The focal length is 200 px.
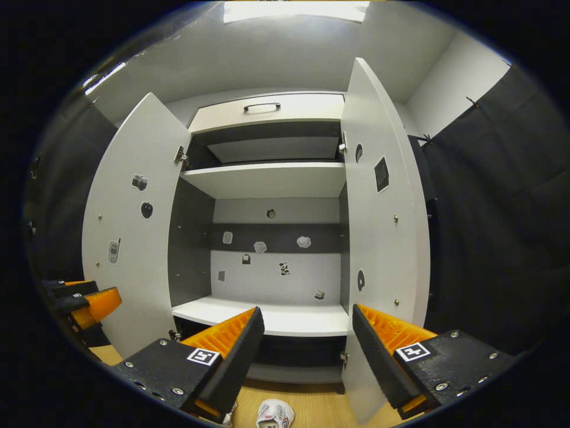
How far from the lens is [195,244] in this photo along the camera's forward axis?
59.7cm

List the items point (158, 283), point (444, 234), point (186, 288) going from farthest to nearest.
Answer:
point (444, 234)
point (186, 288)
point (158, 283)

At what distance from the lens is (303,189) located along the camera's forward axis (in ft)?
2.078

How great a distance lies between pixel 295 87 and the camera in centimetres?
175.1

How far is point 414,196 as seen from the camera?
140 millimetres

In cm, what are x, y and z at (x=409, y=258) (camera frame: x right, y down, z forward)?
(11.0, 4.5, 13.7)

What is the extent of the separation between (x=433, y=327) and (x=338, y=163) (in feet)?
3.151

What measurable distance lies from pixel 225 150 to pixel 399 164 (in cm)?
67.1

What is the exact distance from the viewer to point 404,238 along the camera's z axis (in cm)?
15.3

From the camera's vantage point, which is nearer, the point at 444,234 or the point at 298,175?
the point at 298,175

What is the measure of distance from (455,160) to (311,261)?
984mm

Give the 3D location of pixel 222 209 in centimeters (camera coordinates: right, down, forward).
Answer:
(-25.2, -2.1, 73.7)

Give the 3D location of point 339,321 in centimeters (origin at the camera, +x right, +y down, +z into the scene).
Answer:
(13.5, 31.7, 40.0)

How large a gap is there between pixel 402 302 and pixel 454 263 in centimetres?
84.0

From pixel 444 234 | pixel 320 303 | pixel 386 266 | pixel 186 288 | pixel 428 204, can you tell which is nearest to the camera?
pixel 386 266

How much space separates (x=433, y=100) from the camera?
1.094 meters

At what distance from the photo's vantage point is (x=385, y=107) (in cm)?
17.5

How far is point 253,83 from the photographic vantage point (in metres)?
1.703

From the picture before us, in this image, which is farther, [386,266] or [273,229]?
[273,229]

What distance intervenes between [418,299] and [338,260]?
0.531 meters

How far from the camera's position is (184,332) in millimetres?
407

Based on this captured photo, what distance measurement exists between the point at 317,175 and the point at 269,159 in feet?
1.028

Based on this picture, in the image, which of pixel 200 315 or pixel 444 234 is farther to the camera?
pixel 444 234
